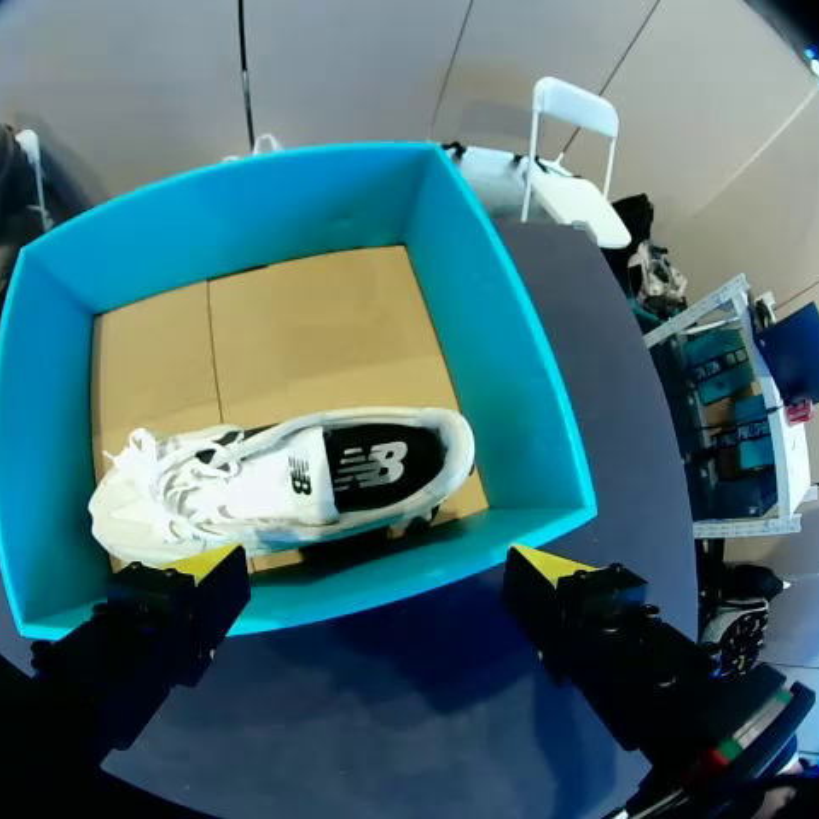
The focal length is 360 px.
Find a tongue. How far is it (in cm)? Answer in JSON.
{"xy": [282, 485], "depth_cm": 19.0}
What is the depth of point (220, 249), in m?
0.28
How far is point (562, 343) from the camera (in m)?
0.37
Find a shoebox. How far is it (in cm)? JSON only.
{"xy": [424, 316], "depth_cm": 34.0}
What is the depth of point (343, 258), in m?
0.34
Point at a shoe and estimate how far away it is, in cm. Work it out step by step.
Pixel: (325, 476)
Edges: (276, 425), (288, 549)
Span in pixels = sqrt((288 - 276)**2 + (549 - 425)**2) = 125 px
Real span ~ 7.0 cm
Distance from the camera = focal length * real span / span in pixels = 360 * 7.0 / 125 = 20.2 cm
